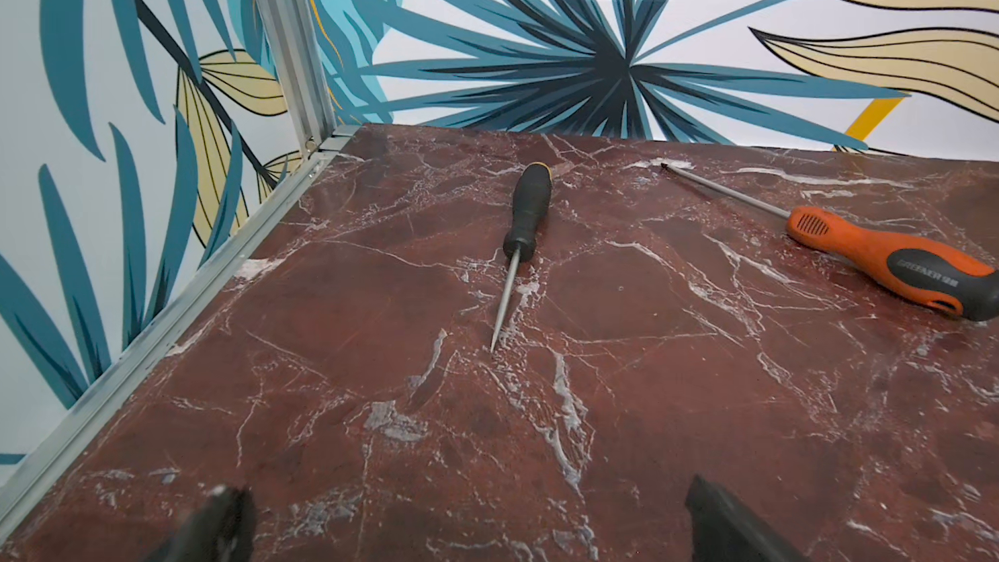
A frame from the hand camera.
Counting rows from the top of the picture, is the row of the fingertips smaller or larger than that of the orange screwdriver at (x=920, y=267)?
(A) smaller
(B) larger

(B)

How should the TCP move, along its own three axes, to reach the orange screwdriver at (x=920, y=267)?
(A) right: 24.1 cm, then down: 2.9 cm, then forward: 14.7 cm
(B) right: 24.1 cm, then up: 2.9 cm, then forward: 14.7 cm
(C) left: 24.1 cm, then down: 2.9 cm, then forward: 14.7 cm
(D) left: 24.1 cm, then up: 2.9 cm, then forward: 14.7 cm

(A)

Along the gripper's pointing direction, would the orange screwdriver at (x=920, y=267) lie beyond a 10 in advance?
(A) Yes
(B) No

(B)

